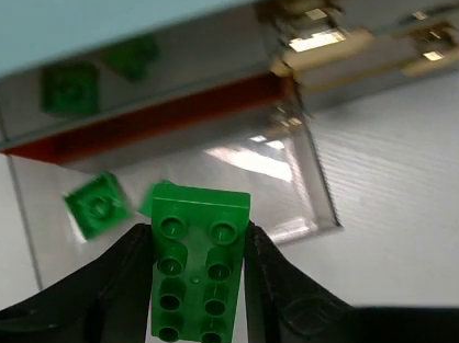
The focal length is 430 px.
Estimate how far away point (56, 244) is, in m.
0.25
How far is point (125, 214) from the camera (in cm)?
26.7
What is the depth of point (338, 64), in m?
0.23
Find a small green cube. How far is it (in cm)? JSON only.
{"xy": [97, 205], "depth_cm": 27.0}
